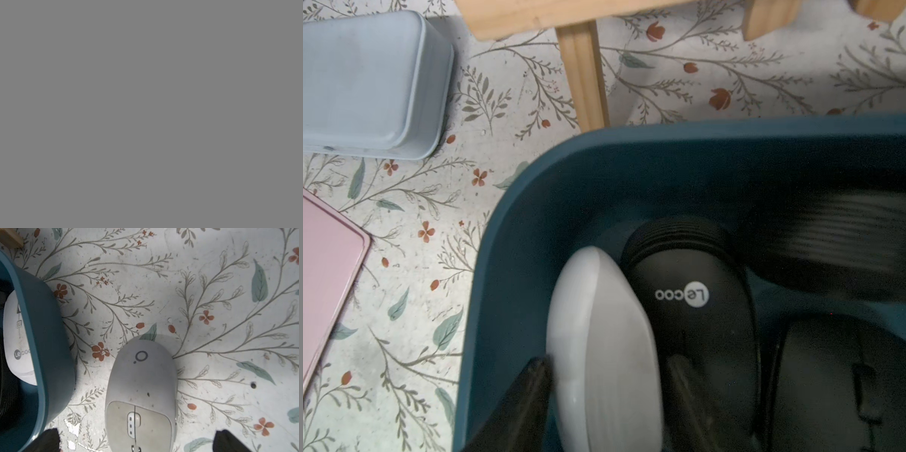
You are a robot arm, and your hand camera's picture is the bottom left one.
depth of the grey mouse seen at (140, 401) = 14.2 cm.
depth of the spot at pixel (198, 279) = 17.2 cm.
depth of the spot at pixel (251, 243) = 16.5 cm.
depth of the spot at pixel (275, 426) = 16.7 cm.
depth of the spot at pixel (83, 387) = 19.0 cm.
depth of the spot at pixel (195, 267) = 17.2 cm.
